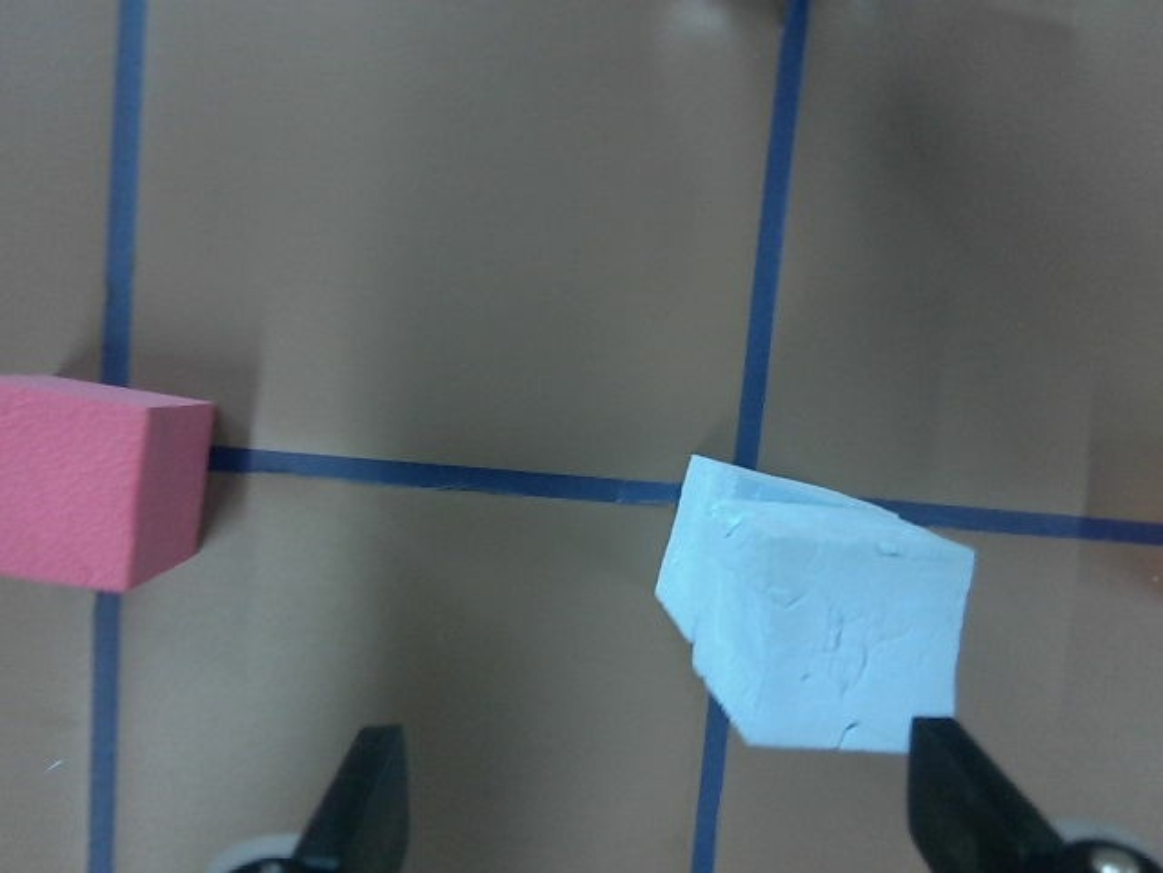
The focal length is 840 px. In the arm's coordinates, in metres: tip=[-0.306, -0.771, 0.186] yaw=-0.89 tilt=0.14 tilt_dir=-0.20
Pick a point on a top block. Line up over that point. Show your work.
Top block: at (102, 464)
Going straight down, the gripper lands at: (571, 573)
Offset right in the image ≈ -0.150 m
Offset up in the image ≈ 0.050 m
Image right, in the arm's axes = (cos(yaw), sin(yaw)) = (cos(-0.89), sin(-0.89)) = (0.629, -0.777)
Image up, in the arm's axes = (-sin(yaw), cos(yaw)) = (0.777, 0.629)
Move = offset right × image right + offset up × image up = -0.150 × (0.629, -0.777) + 0.050 × (0.777, 0.629) = (-0.056, 0.148) m
New position = tip + move = (-0.306, -0.771) + (-0.056, 0.148) = (-0.362, -0.623) m
Distance to move = √((-0.056)² + 0.148²) = 0.158 m
Lined up before moving (within 0.02 m)? 0.158 ≥ 0.02, so no
